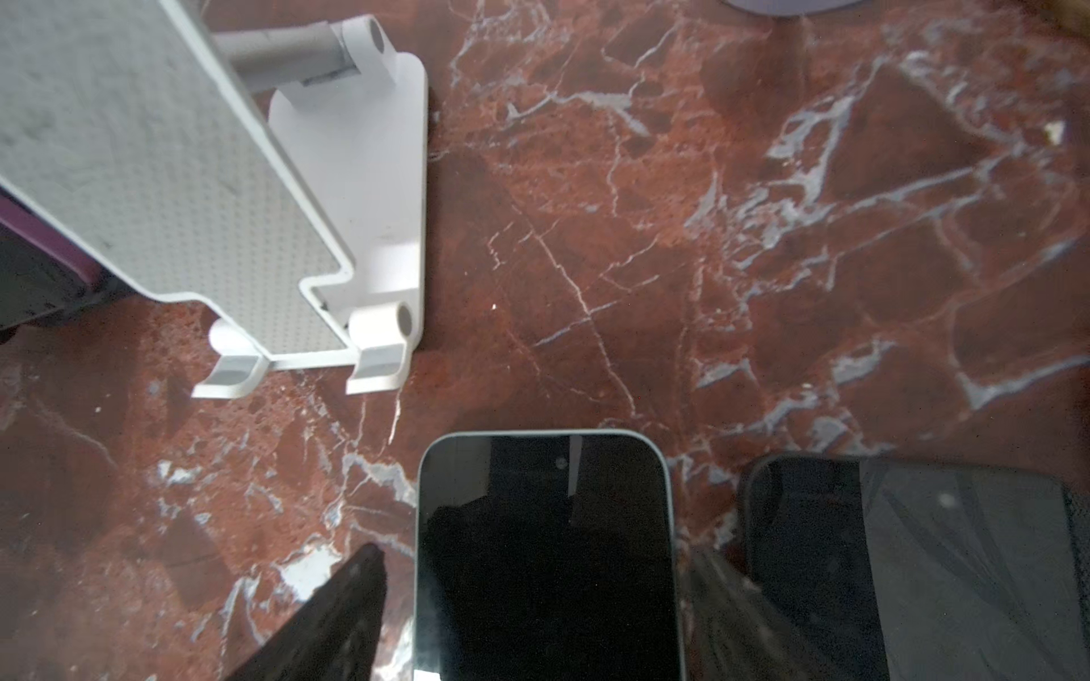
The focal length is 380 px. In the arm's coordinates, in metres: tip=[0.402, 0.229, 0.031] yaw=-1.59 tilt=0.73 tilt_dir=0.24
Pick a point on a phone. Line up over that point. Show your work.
Phone: pixel (546, 597)
Spot straight below the gripper: (535, 550)
Error right in the picture ≈ 0.003 m
Error up in the picture ≈ -0.011 m
Picture right, in the arm's axes = (cos(yaw), sin(yaw)) = (cos(-1.59), sin(-1.59)) = (-0.019, -1.000)
Picture up, in the arm's axes = (-sin(yaw), cos(yaw)) = (1.000, -0.019)
Move = error right × picture right + error up × picture up = 0.003 × (-0.019, -1.000) + (-0.011) × (1.000, -0.019) = (-0.011, -0.003) m
Target = tip + move = (0.402, 0.229) + (-0.011, -0.003) = (0.391, 0.226) m
Length of the move = √((-0.011)² + (-0.003)²) = 0.011 m
Lined up before the move (within 0.02 m)? 0.011 < 0.02, so yes
